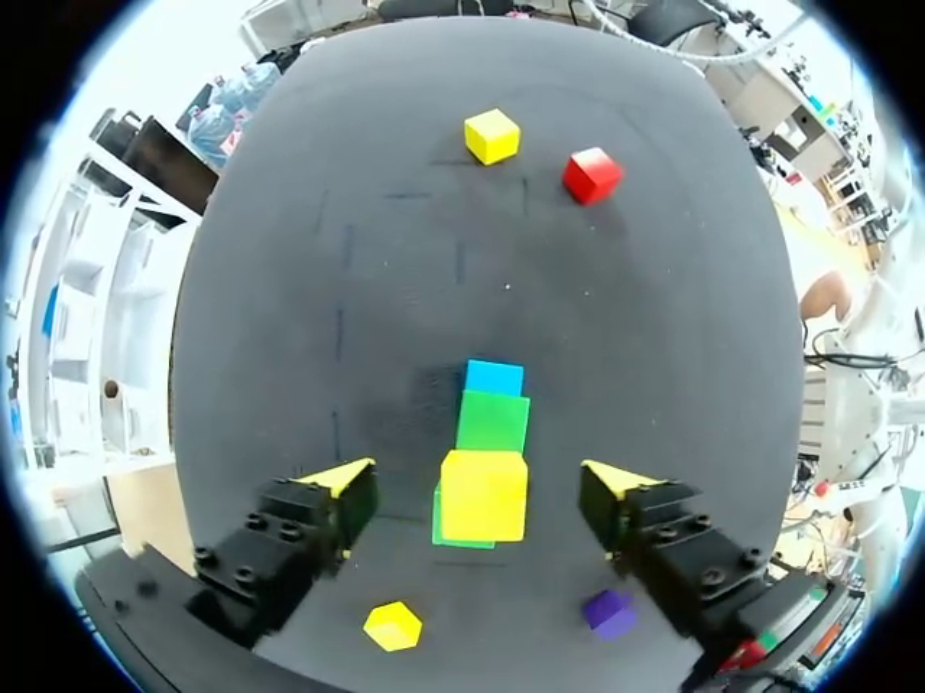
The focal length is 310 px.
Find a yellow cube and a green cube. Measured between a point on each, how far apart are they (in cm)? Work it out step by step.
Yellow cube: at (493, 136), depth ≈ 17.9 cm
Green cube: at (493, 419), depth ≈ 13.2 cm
Gap in the image plane ≈ 18.6 cm
Depth gap = 17.9 − 13.2 = 4.7 cm
Distance = √(gap in the image plane² + depth gap²) = √(18.6² + 4.7²) = 19.2 cm
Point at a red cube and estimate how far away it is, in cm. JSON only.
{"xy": [593, 173], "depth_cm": 17.5}
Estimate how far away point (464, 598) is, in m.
0.175
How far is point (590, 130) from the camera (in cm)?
21.4
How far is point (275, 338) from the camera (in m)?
0.196
